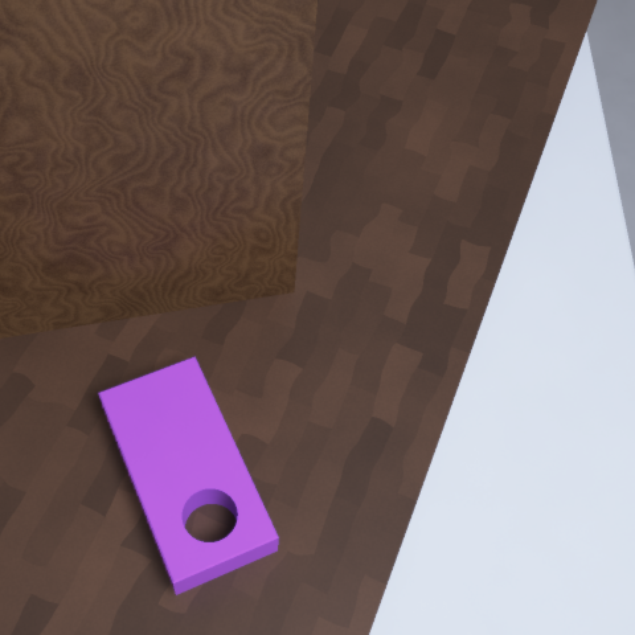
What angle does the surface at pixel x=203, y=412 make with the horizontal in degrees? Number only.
0
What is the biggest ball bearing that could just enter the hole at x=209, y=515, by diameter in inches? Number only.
0.6
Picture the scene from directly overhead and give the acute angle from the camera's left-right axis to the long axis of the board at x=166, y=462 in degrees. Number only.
64
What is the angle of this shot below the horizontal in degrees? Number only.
59
